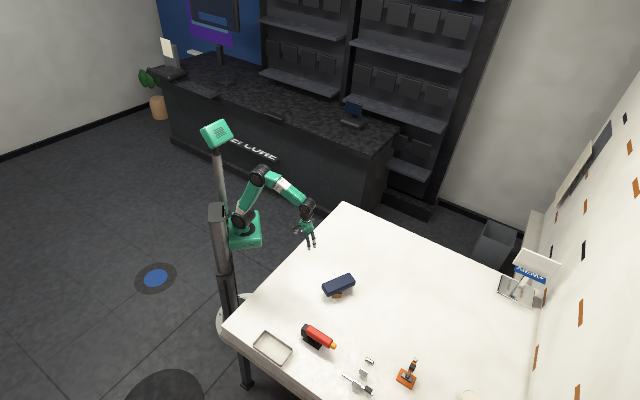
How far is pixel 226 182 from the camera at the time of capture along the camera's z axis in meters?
4.264

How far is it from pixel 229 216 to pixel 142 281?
4.700 ft

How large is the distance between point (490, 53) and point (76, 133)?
207.75 inches

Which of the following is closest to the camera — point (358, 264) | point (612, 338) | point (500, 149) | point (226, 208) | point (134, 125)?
point (612, 338)

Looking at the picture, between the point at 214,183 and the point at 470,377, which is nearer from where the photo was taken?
the point at 470,377

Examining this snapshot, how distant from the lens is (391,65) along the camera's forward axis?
129.46 inches

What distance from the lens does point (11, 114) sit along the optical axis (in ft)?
13.682

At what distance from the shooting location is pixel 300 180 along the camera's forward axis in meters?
3.771

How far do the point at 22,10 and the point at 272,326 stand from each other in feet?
15.199

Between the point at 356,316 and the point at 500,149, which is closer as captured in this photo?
the point at 356,316

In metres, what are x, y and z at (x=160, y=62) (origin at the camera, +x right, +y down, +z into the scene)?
(-2.578, -2.223, 5.541)

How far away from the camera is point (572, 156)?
3.212 meters

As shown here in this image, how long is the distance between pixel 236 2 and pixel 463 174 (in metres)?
2.978

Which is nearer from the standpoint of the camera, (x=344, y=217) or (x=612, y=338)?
(x=612, y=338)

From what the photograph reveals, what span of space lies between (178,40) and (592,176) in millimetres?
5448

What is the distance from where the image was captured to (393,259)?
7.967 feet

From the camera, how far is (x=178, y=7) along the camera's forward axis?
4.879 metres

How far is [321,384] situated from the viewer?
68.80 inches

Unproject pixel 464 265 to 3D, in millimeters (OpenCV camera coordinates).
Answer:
(1025, 465, 2432)

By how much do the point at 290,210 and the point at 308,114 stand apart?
3.646ft

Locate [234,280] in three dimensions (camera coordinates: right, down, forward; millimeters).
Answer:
(-601, 566, 2410)

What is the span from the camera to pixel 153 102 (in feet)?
17.058

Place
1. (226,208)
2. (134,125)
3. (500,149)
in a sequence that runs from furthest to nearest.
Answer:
(134,125) > (500,149) > (226,208)
